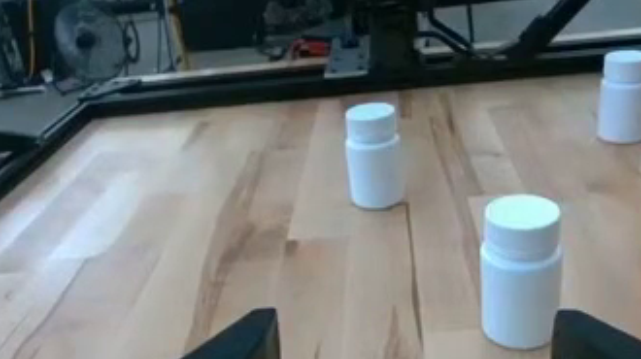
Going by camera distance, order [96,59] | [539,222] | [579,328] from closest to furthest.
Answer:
1. [579,328]
2. [539,222]
3. [96,59]

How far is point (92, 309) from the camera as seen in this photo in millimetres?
397

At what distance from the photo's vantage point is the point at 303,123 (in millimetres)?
616

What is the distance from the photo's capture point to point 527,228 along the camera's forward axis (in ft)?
0.941

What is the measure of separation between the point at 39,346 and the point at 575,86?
1.665 feet

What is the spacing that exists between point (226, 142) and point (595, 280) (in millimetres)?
365

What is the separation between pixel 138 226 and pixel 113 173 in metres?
0.116

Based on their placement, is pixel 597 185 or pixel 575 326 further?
pixel 597 185

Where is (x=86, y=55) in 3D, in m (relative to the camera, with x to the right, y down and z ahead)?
(-1.070, -0.566, 3.010)

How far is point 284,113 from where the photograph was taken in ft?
2.113

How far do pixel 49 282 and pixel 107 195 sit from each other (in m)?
0.122

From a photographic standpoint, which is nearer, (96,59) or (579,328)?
(579,328)

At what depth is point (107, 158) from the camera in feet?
2.017

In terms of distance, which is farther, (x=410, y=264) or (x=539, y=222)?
(x=410, y=264)

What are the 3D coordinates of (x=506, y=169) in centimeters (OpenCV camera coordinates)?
(14.0, -0.7, 46.8)

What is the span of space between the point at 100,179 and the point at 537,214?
407 millimetres

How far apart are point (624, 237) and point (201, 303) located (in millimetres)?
261

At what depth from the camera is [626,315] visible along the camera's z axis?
1.033 ft

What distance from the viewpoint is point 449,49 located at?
0.723 m

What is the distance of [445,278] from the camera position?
1.198ft

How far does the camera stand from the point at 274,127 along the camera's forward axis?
0.616 metres

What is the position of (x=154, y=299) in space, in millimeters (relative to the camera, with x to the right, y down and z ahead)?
(-103, 76, 396)

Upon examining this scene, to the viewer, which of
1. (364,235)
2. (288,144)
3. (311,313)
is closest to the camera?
(311,313)
